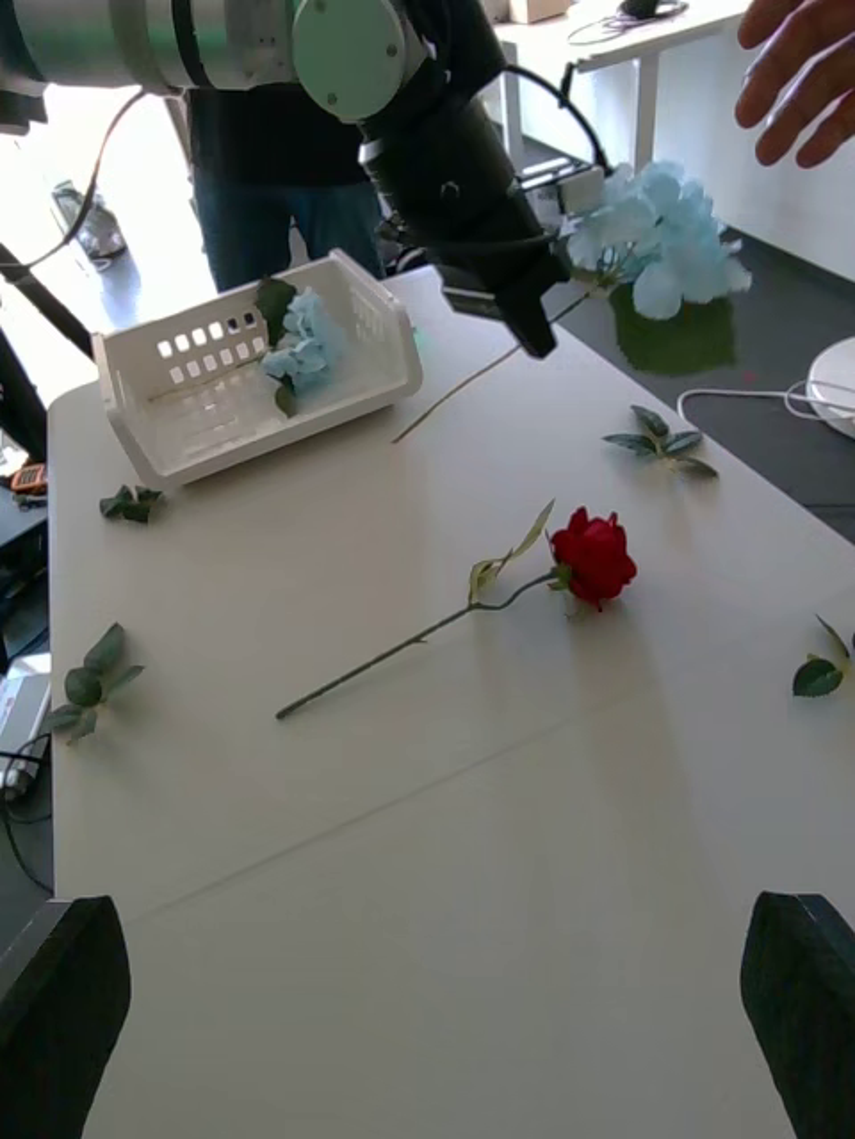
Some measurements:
Determine whether the red flower at (588, 559) is narrower than 10 centimeters.
a. No b. Yes
Answer: b
